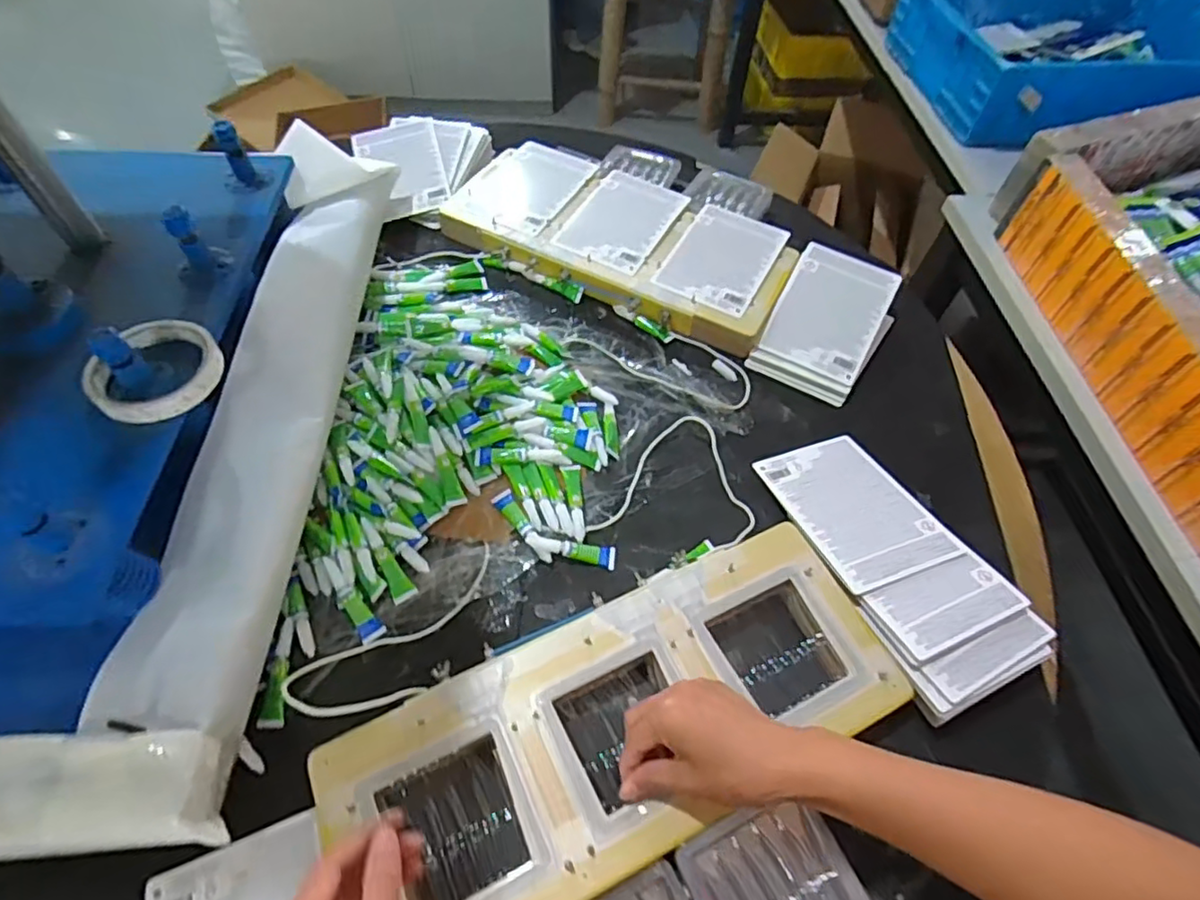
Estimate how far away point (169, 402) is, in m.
0.463
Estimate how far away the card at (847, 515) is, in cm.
58.7
